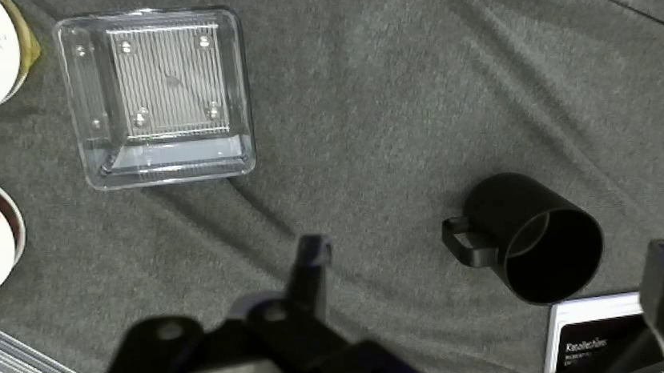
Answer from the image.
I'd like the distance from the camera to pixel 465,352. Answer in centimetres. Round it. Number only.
58

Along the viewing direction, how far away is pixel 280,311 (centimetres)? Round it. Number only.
11

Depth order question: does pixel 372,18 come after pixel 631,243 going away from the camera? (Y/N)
N.

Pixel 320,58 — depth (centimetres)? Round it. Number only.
47

